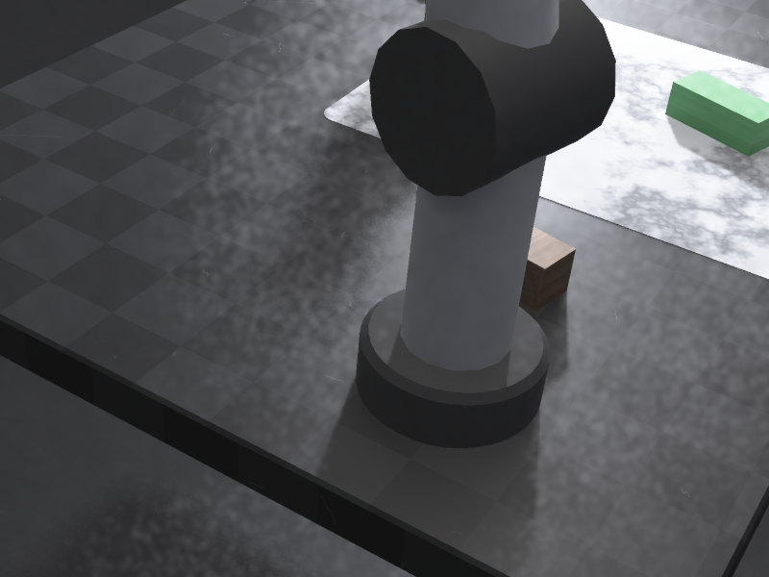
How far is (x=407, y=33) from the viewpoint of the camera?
490mm

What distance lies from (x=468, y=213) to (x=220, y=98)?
36.7 centimetres

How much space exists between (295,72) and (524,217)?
394 mm

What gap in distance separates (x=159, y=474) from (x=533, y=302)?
0.91 meters

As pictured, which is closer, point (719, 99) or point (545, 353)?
point (545, 353)

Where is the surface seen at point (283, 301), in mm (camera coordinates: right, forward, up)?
(-55, 667, -7)

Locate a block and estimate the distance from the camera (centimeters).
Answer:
(720, 112), 84.6 centimeters

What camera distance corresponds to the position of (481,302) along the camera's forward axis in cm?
55.5

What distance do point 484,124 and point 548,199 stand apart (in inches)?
11.99

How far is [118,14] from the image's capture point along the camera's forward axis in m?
2.51

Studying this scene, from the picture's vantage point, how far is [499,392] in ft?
1.87

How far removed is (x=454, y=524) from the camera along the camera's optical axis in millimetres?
546

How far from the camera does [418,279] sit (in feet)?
1.84

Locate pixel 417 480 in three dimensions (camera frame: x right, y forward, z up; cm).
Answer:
(1.5, 56.6, -8.8)

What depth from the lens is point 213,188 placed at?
75.4cm

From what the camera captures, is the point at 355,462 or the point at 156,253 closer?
the point at 355,462

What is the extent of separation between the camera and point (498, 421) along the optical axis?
57.6cm
